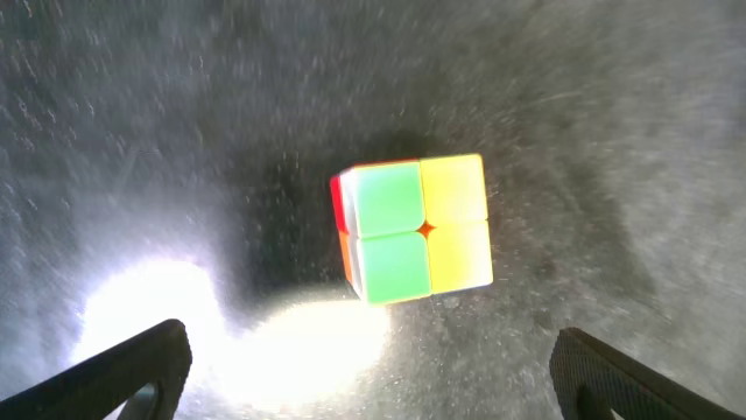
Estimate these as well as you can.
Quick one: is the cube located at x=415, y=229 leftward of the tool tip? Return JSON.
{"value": false}
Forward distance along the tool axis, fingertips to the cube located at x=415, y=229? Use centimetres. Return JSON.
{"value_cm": 4.8}
